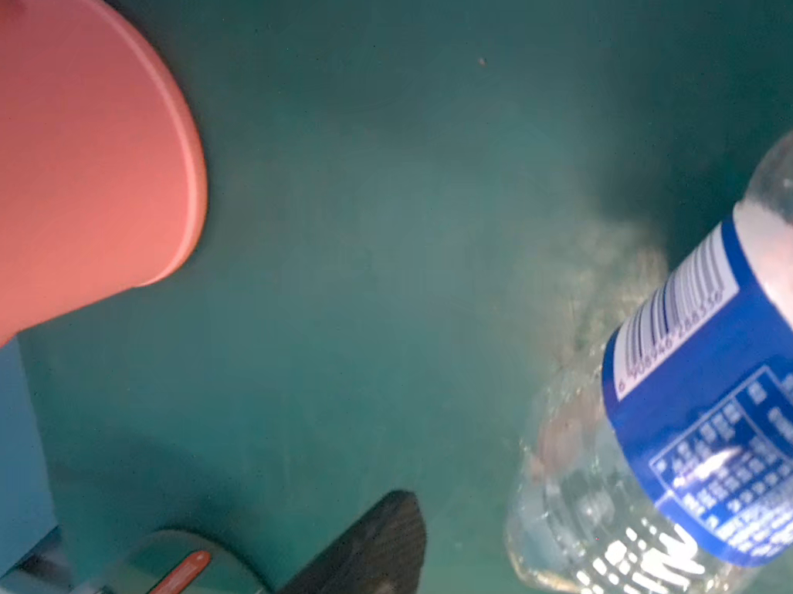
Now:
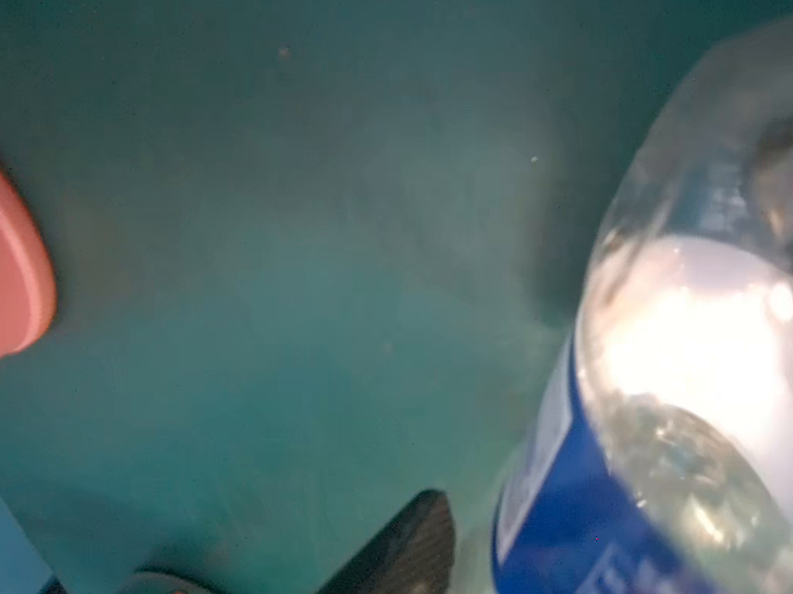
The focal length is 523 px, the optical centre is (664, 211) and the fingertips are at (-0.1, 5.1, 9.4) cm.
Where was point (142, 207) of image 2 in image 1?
[307, 169]
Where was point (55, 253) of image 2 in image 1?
[210, 201]
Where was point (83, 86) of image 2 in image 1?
[295, 67]
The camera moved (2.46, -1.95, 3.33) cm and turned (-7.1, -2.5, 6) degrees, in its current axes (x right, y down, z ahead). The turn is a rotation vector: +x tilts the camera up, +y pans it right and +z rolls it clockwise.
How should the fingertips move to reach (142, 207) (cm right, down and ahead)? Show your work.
Match in image 1: (307, 169)
Lens distortion: small
Without the rotation = (307, 169) rotated by (7.1, 2.5, -6) degrees = (329, 141)
Disparity in x = 329 - 142 = 187 px
Pixels from centre = 329 - 664 = -335 px
Depth = (focal length × move right - pixels from centre × move ahead) / disparity = (523 × 2.46 - (-335) × 3.33) / 187 = (1286.58 - (-1115.55)) / 187 = 2402.13 / 187 = 12.8 cm
Right of the camera = (x - centre x) × depth / focal length = (142 - 664) × 12.8 / 523 = -12.8 cm
Down from the camera = (y - centre y) × depth / focal length = (207 - 211) × 12.8 / 523 = -0.1 cm
Offset = (right, down, depth) - fingertips = (-12.8, -0.1, 12.8) - (-0.1, 5.1, 9.4) = (-12.7, -5.2, 3.4) cm
If I closed now, would that point be between the fingertips? no
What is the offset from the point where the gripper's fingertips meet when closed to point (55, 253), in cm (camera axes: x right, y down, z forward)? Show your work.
Match in image 1: (210, 201)
Lens distortion: small
Without the rotation = (210, 201) rotated by (7.1, 2.5, -6) degrees = (245, 182)
Disparity in x = 245 - 55 = 190 px
Pixels from centre = 245 - 664 = -419 px
Depth = (focal length × move right - pixels from centre × move ahead) / disparity = (523 × 2.46 - (-419) × 3.33) / 190 = (1286.58 - (-1395.27)) / 190 = 2681.85 / 190 = 14.1 cm
Right of the camera = (x - centre x) × depth / focal length = (55 - 664) × 14.1 / 523 = -16.4 cm
Down from the camera = (y - centre y) × depth / focal length = (253 - 211) × 14.1 / 523 = 1.1 cm
Offset = (right, down, depth) - fingertips = (-16.4, 1.1, 14.1) - (-0.1, 5.1, 9.4) = (-16.3, -4.0, 4.7) cm
If I closed now, would that point be between the fingertips? no
